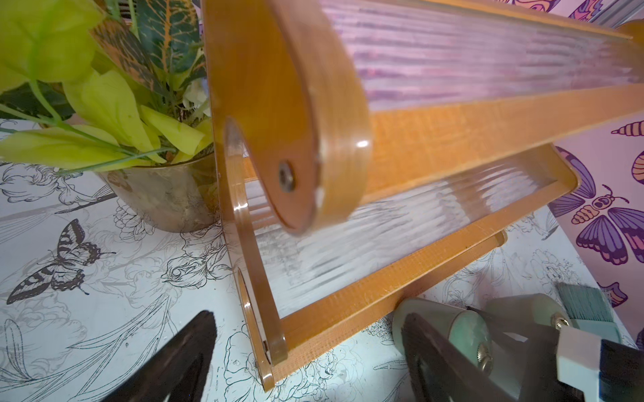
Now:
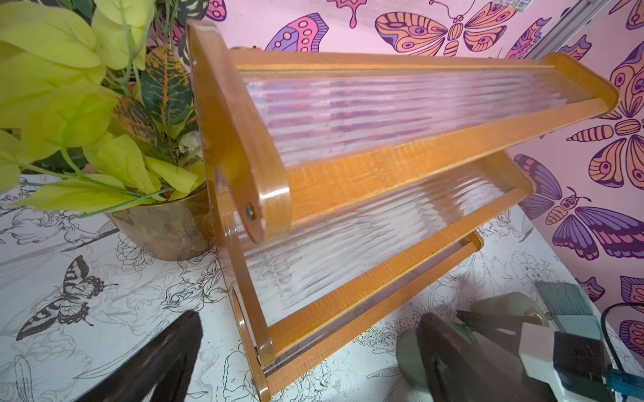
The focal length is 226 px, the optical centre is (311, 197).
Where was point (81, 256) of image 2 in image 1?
[76, 220]
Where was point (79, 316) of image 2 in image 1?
[74, 284]
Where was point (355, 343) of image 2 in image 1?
[364, 333]
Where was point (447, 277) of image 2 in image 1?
[464, 272]
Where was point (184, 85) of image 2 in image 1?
[190, 24]
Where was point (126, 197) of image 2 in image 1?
[119, 155]
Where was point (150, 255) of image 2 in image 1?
[151, 224]
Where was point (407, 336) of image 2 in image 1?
hidden
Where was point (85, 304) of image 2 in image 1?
[80, 271]
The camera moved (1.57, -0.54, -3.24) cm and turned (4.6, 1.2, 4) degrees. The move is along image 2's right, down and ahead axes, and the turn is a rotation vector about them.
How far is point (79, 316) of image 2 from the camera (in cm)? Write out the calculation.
In image 1: (74, 284)
Lens distortion: small
Corrected for the turn = (74, 284) rotated by (-4.6, -1.2, -4) degrees = (62, 326)
Parallax in x = 62 − 79 = -17 px
Pixels from centre = 62 − 311 = -249 px
Depth = (focal length × move right − pixels from centre × move ahead) / parallax = (226 × 1.57 − (-249) × (-3.24)) / (-17) = (354.82 − 806.76) / (-17) = -451.94 / (-17) = 26.6 cm
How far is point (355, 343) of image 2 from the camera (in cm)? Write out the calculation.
In image 1: (364, 333)
Lens distortion: small, but non-square pixels can throw off triangulation
Estimated depth ≈ 33.5 cm
